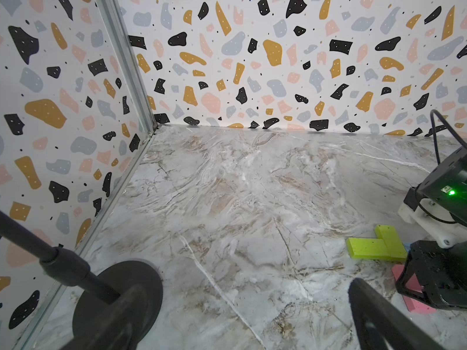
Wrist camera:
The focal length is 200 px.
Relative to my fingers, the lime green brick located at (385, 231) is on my right.
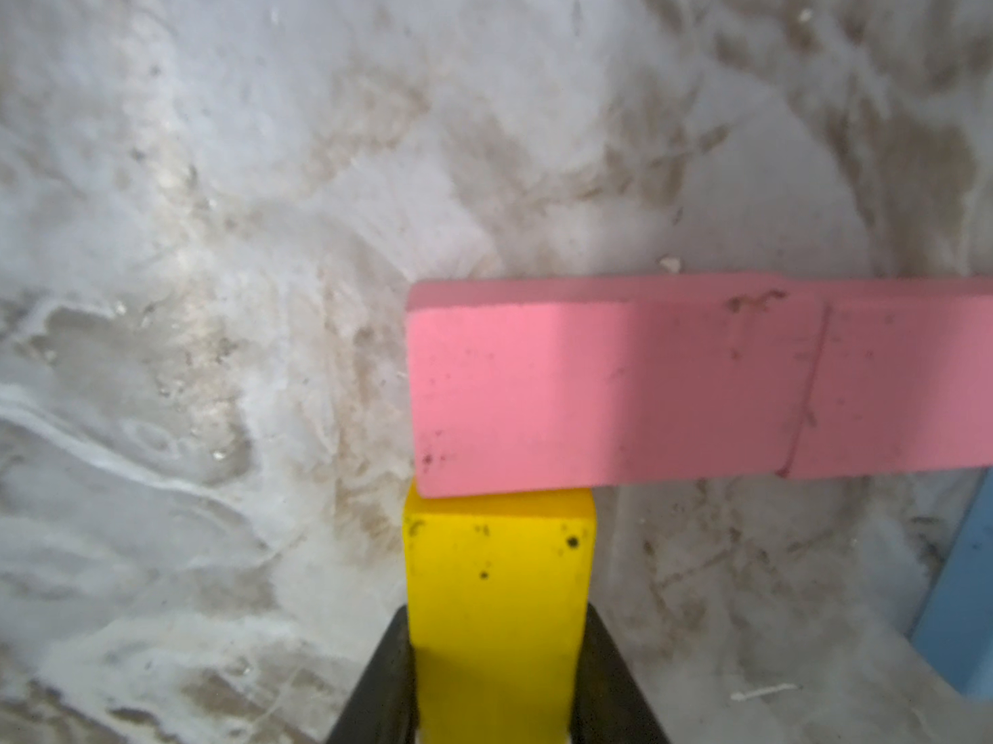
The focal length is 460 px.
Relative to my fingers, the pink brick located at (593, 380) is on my right.
